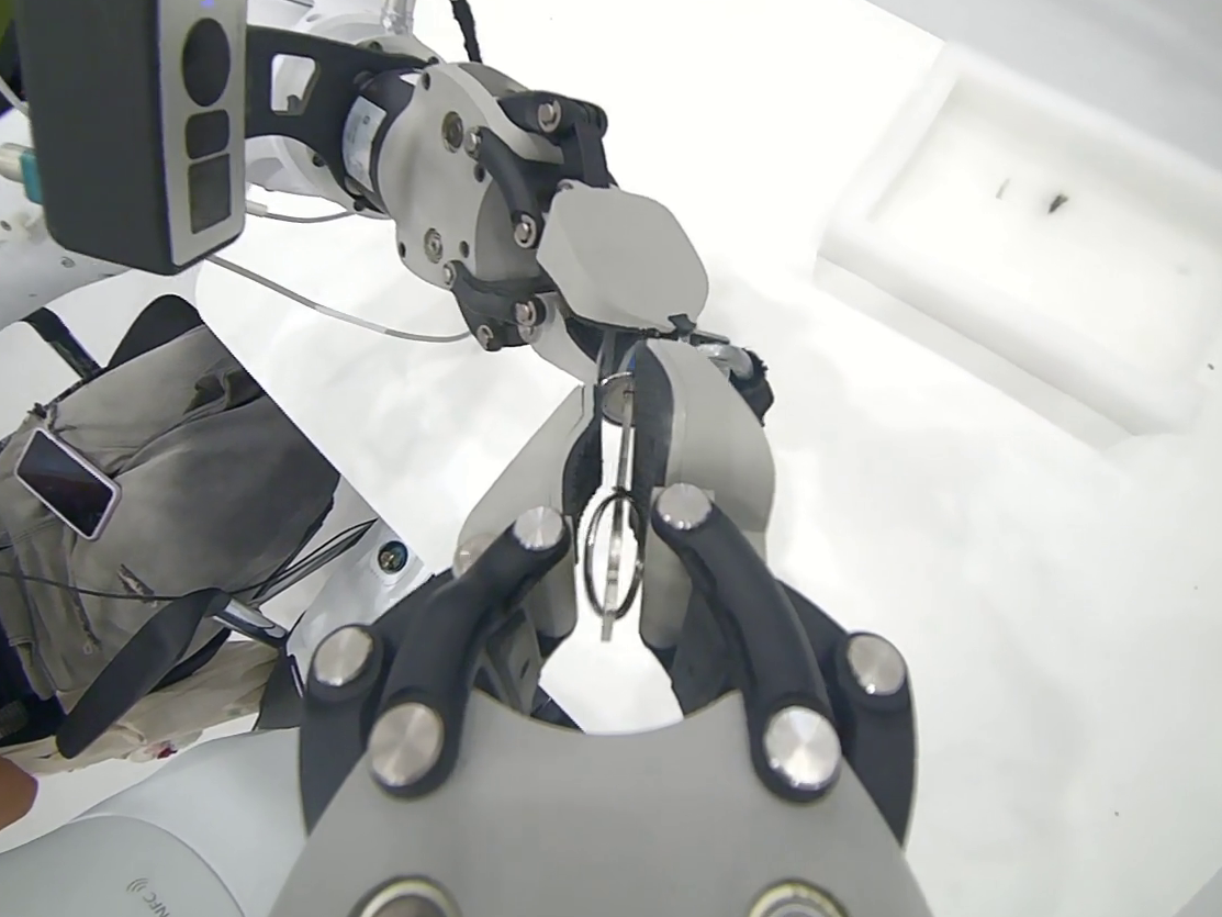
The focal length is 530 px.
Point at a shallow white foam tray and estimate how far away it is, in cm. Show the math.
Pixel: (1106, 294)
Edge pixels: (992, 352), (1120, 123)
Size in pixels = sqrt((1120 - 992)**2 + (352 - 123)**2) = 262 px
Actual size ~ 17.0 cm
Distance = focal length * actual size / size in pixels = 530 * 17.0 / 262 = 34.4 cm
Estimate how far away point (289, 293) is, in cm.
51.6
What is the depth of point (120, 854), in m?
0.262
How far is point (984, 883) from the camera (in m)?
0.337
